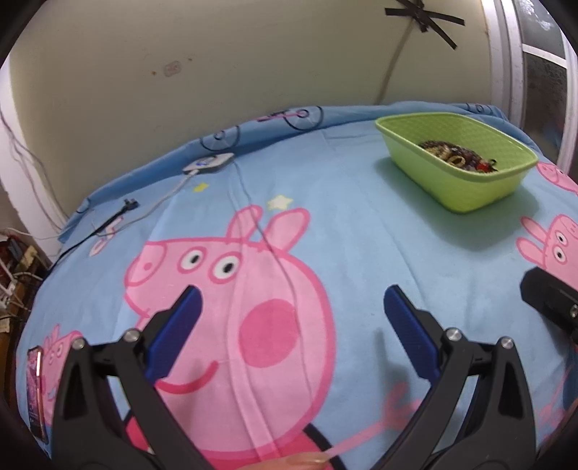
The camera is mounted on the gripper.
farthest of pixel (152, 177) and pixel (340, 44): Pixel (152, 177)
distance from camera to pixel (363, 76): 13 inches
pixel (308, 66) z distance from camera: 12 inches
